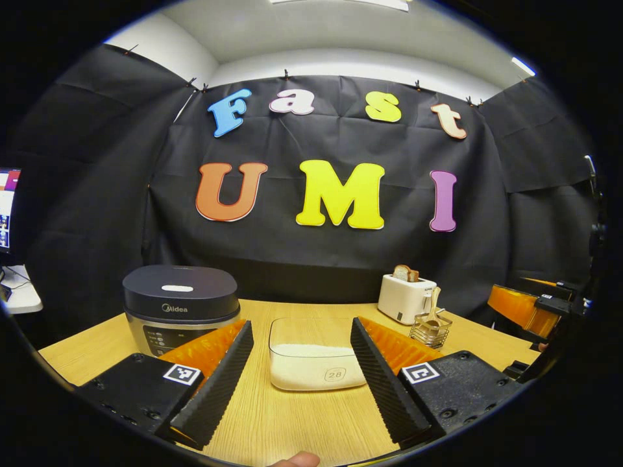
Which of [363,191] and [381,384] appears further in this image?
[363,191]

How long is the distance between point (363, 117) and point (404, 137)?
0.207 m

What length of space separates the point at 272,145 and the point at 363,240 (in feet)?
1.925

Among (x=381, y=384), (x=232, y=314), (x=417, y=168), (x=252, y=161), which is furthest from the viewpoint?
(x=252, y=161)

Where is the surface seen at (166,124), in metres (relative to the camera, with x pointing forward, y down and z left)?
(0.739, -0.664, 0.762)

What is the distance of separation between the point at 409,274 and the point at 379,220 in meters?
0.257

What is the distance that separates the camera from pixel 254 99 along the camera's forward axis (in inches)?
32.26

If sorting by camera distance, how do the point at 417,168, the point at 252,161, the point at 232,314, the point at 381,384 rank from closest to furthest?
the point at 381,384, the point at 232,314, the point at 417,168, the point at 252,161

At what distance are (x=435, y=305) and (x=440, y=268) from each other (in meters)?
0.344

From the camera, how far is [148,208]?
2.383 ft

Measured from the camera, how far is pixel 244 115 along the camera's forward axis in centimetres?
81.7

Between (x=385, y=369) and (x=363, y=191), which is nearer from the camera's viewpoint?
(x=385, y=369)

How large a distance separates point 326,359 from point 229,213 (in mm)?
696

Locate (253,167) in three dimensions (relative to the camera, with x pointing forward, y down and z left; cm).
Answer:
(79.5, -31.3, 24.1)

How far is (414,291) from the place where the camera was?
533 millimetres

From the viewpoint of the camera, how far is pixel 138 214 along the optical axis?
689mm

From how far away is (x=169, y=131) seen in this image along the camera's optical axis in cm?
77.1

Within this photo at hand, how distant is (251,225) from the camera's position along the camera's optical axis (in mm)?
757

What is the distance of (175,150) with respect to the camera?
773 millimetres

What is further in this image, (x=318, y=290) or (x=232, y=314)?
(x=318, y=290)

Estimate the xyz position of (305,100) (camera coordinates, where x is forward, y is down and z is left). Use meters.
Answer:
(0.795, -0.726, 0.021)

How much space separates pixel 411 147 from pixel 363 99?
1.172ft

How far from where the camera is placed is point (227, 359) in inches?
3.27
